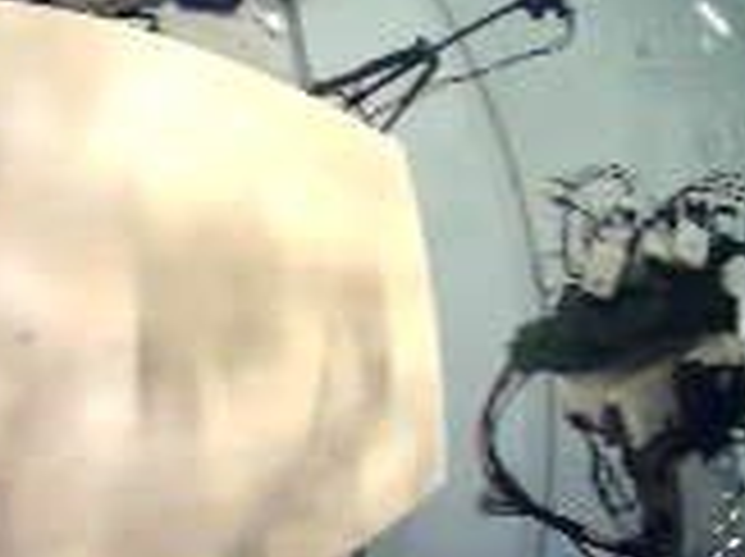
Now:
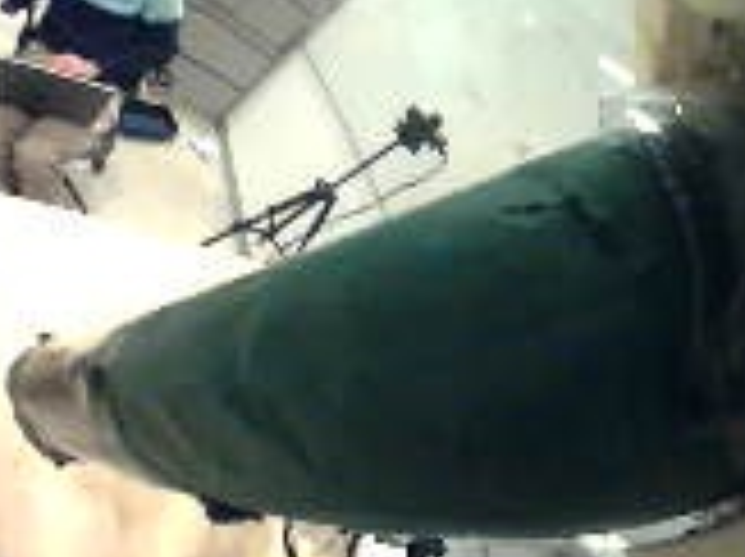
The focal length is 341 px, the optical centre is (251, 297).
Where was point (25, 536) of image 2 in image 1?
[36, 446]
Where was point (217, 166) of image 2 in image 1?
[286, 41]
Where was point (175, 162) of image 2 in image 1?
[239, 33]
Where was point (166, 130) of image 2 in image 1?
[228, 0]
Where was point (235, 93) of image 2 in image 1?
out of view
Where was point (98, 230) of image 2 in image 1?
[155, 47]
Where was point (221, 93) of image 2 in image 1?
out of view
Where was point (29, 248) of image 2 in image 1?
[62, 61]
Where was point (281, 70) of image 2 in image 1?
out of view
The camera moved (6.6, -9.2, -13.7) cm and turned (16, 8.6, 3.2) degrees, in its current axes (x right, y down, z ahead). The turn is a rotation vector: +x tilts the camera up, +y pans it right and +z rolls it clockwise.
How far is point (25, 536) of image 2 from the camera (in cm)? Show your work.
In image 1: (36, 446)
Lens distortion: too large to triangulate
Depth by eye ≈ 31.4 cm
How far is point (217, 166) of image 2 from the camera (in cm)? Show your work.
In image 1: (286, 41)
Lens distortion: too large to triangulate
Depth by eye ≈ 222.9 cm
